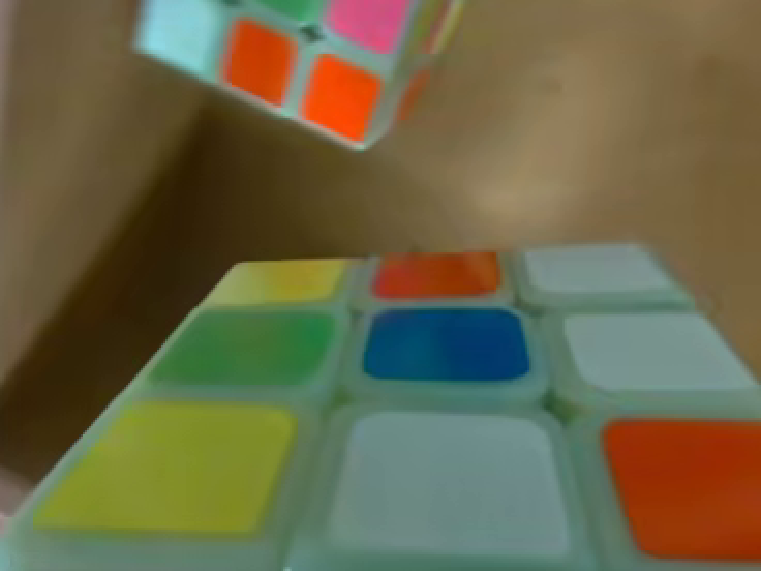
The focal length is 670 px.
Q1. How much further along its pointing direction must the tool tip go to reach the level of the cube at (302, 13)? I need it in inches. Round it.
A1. 3 inches

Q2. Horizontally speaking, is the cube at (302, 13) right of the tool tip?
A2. no

